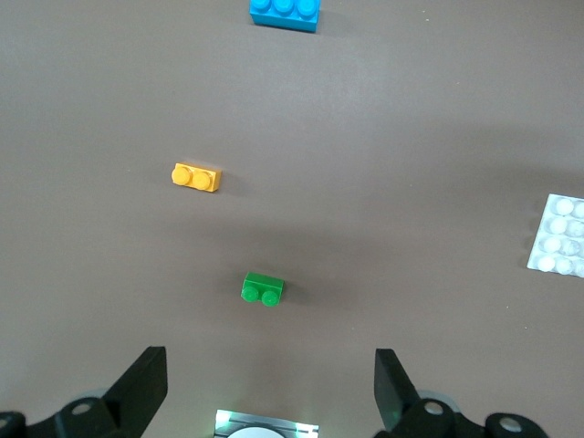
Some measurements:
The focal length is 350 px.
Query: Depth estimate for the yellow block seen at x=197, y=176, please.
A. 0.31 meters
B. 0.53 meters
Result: B
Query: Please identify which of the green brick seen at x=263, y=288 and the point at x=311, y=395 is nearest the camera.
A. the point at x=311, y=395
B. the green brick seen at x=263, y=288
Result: B
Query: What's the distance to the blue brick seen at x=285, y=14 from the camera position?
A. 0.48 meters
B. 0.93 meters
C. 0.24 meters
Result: A
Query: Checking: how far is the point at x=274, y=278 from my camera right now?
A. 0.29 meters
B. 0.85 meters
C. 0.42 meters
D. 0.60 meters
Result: D
